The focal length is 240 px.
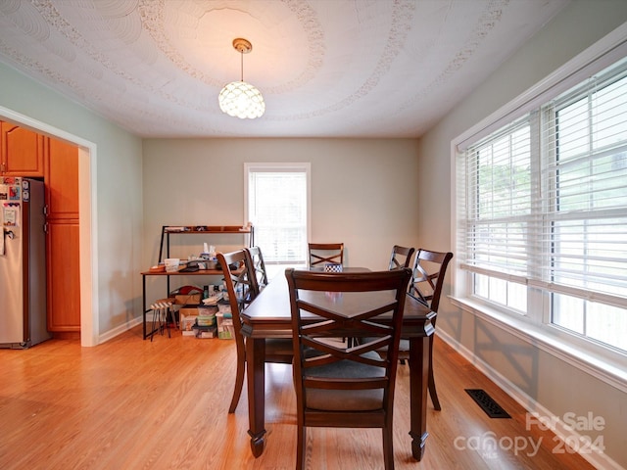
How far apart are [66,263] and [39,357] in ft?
3.18

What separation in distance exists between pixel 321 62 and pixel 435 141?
1789mm

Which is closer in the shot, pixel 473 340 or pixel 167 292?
pixel 473 340

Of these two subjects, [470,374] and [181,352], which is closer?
[470,374]

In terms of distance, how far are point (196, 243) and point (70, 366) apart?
5.60 ft

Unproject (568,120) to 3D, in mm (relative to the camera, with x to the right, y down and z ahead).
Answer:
(1551, -694, 1476)

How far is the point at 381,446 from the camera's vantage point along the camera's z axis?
4.45 feet

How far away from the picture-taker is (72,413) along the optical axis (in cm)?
163

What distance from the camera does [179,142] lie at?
336 centimetres

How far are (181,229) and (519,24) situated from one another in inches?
141

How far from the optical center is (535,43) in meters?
1.58

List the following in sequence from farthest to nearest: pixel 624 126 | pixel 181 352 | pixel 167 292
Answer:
1. pixel 167 292
2. pixel 181 352
3. pixel 624 126

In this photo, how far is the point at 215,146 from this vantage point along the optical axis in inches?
132

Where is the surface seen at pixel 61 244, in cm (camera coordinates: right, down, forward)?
(-288, 11, 278)

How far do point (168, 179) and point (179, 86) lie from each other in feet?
5.06

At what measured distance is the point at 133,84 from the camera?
2.16 metres

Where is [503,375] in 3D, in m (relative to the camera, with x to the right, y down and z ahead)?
(1.43, 1.06, 1.83)

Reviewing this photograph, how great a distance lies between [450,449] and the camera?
4.38 feet

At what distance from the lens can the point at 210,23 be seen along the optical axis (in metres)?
1.52

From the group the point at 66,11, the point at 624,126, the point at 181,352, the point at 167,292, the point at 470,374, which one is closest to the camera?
the point at 624,126

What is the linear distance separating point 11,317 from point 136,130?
2.44 m

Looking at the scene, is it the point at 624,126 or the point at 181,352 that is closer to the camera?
the point at 624,126

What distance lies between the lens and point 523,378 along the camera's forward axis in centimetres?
165
